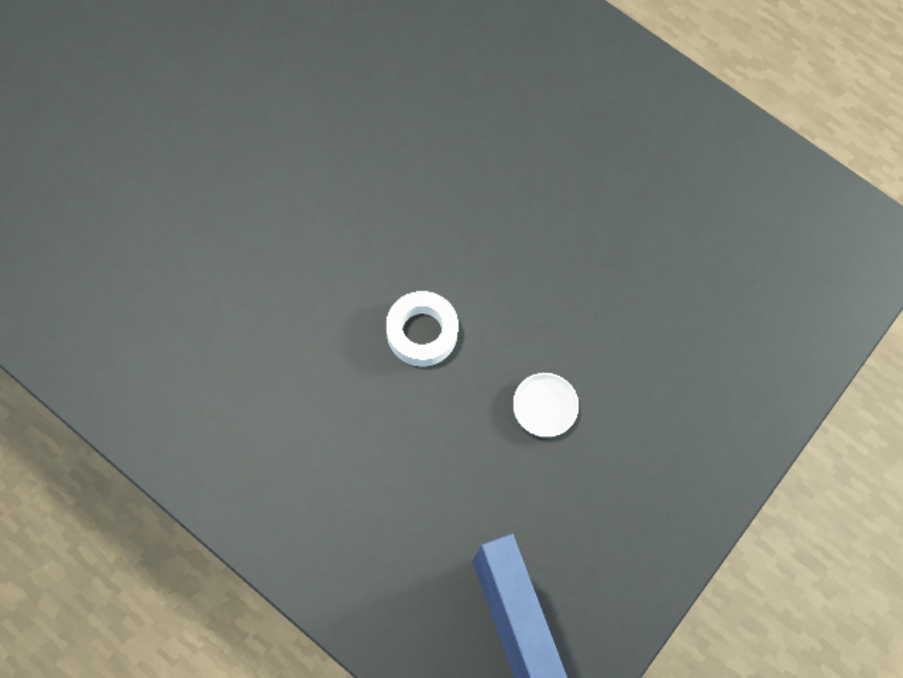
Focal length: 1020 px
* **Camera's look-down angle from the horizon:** 72 deg
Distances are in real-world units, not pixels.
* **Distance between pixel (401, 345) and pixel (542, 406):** 4.7 inches
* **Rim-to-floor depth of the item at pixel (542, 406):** 0.3 inches
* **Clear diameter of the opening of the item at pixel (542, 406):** 1.9 inches
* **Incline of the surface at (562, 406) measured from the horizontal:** 0 deg
